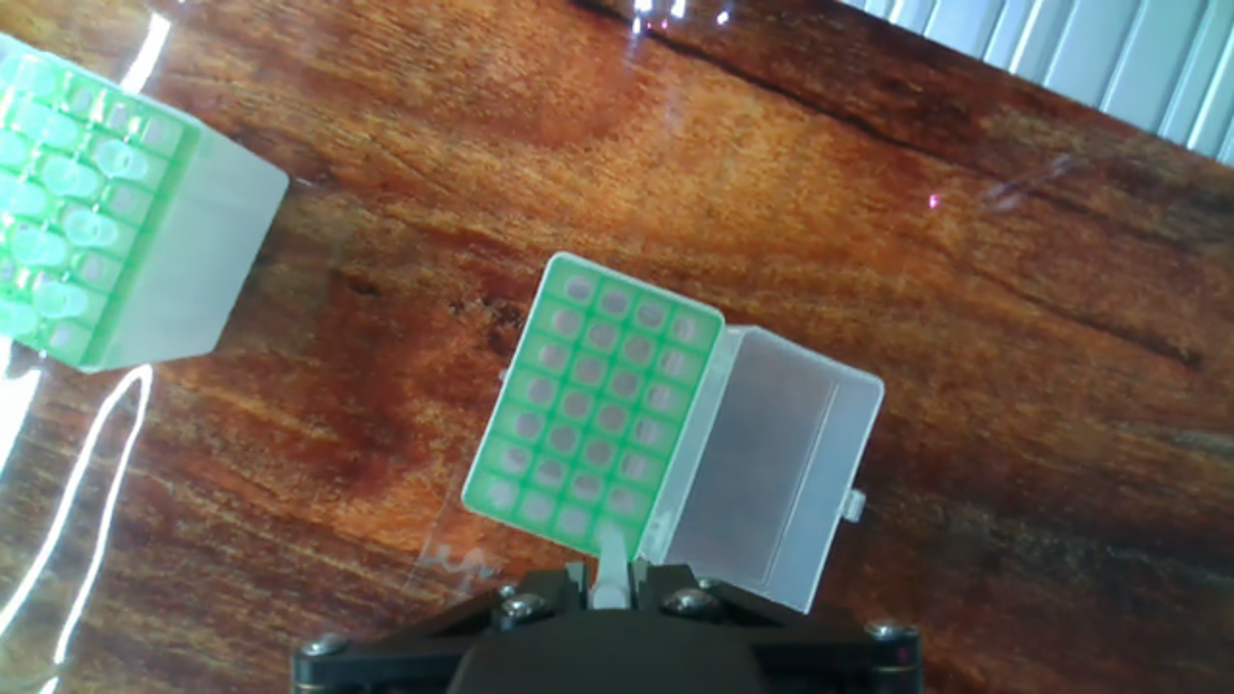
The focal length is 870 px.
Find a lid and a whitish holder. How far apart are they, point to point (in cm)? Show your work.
Lid: at (774, 473), depth ≈ 50.5 cm
Whitish holder: at (193, 251), depth ≈ 44.0 cm
Offset across the image ≈ 32.7 cm
Depth offset = 50.5 - 44.0 = 6.5 cm
Distance = √(offset across the image² + depth offset²) = √(32.7² + 6.5²) = 33.3 cm
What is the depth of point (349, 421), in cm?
52.7
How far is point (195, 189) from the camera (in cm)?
41.4
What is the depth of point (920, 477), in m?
0.533
